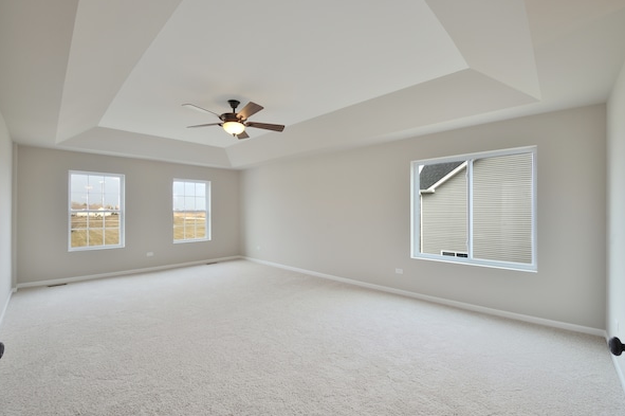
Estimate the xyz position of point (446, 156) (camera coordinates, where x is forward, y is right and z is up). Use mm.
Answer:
(4339, 1927, 743)

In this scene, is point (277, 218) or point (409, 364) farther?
point (277, 218)

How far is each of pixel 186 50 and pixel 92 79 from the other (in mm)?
1067

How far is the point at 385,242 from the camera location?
16.6ft

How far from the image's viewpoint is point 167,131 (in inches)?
217

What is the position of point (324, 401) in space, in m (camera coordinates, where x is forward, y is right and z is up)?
(2.18, 0.08, -1.38)

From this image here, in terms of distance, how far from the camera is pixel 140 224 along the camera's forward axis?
6.62 meters

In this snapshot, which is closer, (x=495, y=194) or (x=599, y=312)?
(x=599, y=312)

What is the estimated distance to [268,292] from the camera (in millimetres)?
4988

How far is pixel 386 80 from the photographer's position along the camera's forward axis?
11.2 feet

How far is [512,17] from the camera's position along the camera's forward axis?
6.43 feet

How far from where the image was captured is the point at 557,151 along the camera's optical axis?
3.44 m

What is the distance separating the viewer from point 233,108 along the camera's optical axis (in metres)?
3.96

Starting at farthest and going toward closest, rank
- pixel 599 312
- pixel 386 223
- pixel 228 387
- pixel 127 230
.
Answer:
1. pixel 127 230
2. pixel 386 223
3. pixel 599 312
4. pixel 228 387

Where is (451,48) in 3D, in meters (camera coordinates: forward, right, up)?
(2.67, 1.23, 1.41)

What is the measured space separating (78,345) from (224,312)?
59.3 inches

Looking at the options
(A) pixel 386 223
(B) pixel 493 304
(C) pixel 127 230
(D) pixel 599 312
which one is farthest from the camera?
(C) pixel 127 230

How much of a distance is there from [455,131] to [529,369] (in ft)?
9.74

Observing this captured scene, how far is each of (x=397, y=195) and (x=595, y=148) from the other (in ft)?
7.94

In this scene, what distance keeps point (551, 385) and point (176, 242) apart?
6.99 meters

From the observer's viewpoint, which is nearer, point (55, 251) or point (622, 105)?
point (622, 105)

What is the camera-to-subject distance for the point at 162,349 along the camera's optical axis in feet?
9.82

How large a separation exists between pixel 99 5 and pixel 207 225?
20.7 ft
